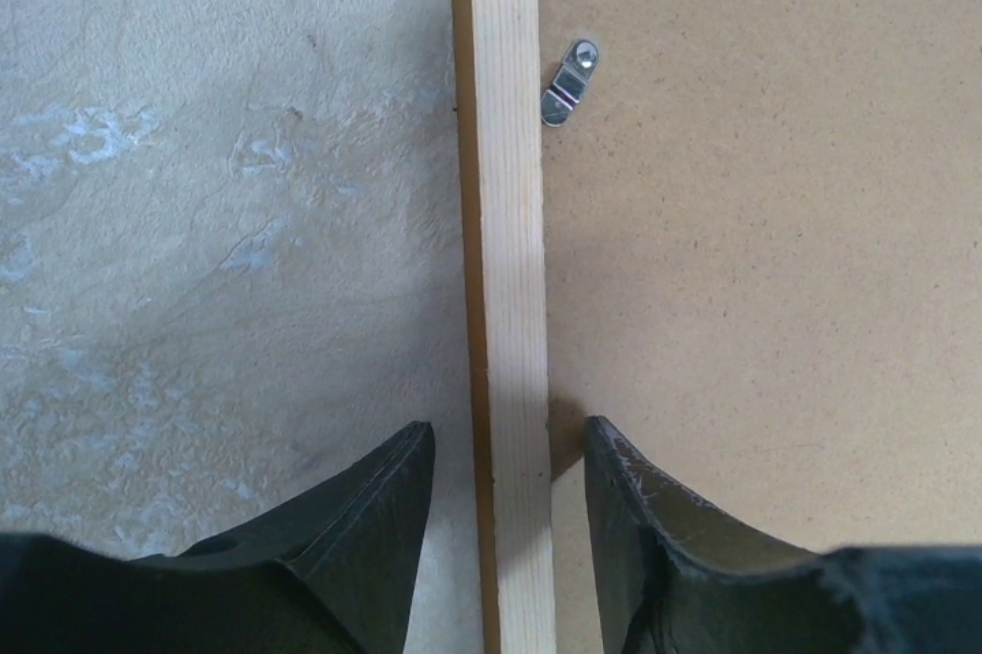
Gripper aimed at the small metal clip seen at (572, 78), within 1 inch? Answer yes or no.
no

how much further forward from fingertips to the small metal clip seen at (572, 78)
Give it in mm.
59 millimeters

